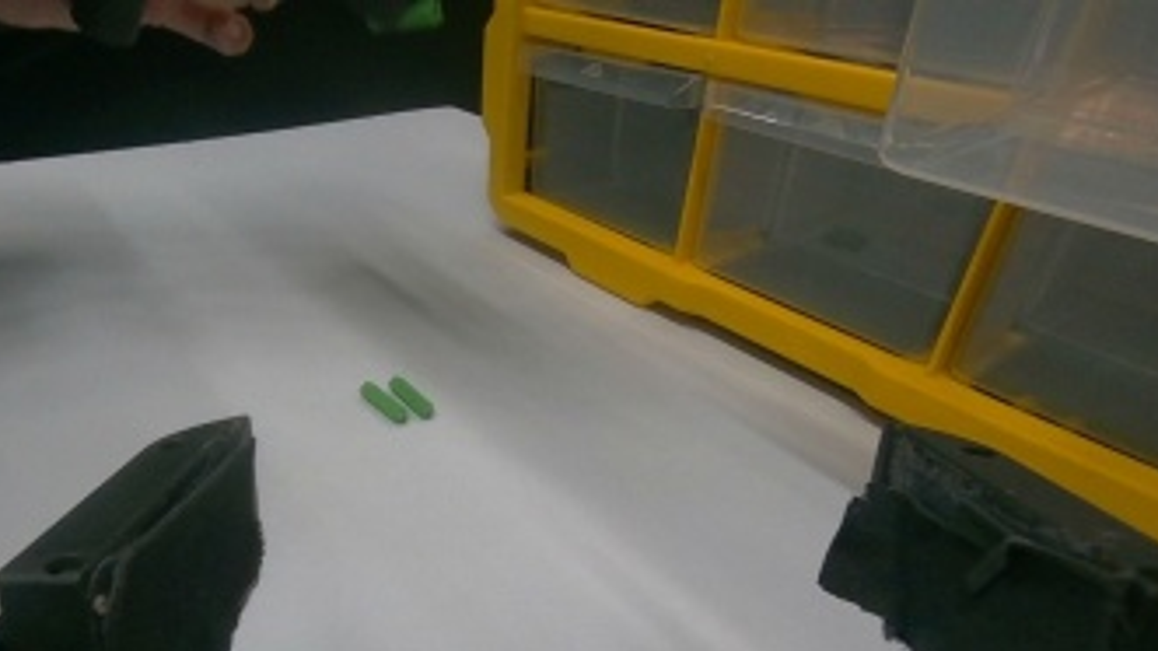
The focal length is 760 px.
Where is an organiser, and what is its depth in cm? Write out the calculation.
Pixel: (834, 236)
Edge pixels: (714, 161), (965, 270)
Span in pixels = √((965 - 714)² + (270 - 161)²) = 274 px
Actual span ≈ 10.8 cm
Distance = focal length × actual span / span in pixels = 760 × 10.8 / 274 = 30.0 cm
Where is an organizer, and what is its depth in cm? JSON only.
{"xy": [687, 166], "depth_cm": 33.8}
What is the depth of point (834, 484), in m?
0.262
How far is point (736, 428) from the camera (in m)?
0.289
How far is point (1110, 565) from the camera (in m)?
0.067
